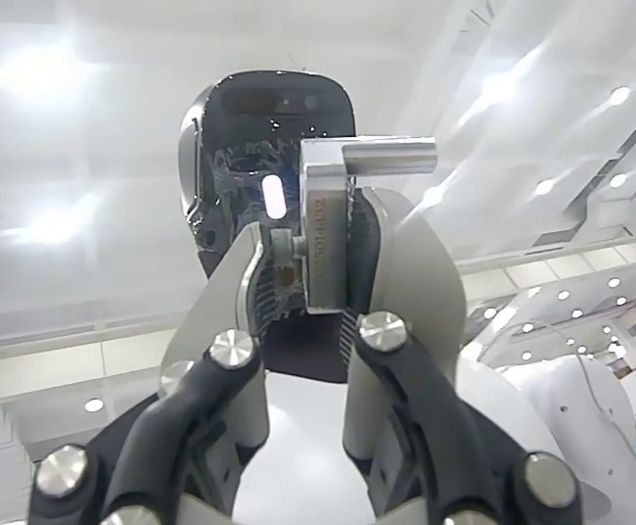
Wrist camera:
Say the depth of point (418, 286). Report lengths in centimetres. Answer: Roughly 10.6 cm.
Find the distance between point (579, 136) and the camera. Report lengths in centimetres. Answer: Point (579, 136) sits about 497.4 cm away.
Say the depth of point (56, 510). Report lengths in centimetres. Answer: Maybe 6.7 cm.
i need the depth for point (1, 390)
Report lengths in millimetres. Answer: 4111 mm, roughly.
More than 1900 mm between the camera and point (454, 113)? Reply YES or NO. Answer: YES
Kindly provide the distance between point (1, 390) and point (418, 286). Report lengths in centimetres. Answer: Somewhere around 506.6 cm.
